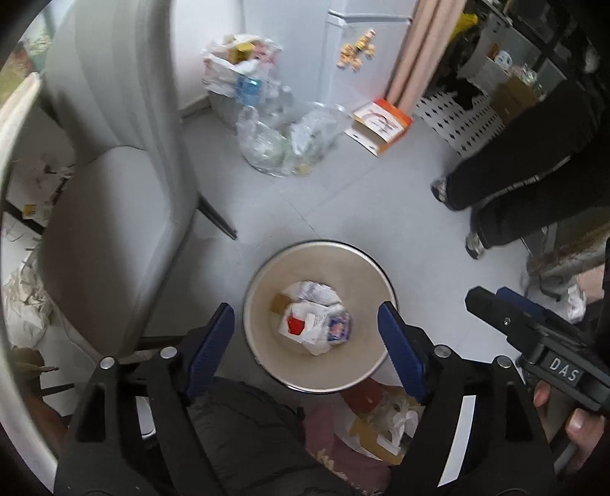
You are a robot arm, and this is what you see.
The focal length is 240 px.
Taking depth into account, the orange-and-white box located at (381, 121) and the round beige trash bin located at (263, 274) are 0.89m apart.
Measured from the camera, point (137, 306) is 0.30m away.
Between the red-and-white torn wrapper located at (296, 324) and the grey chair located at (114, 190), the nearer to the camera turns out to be the grey chair.
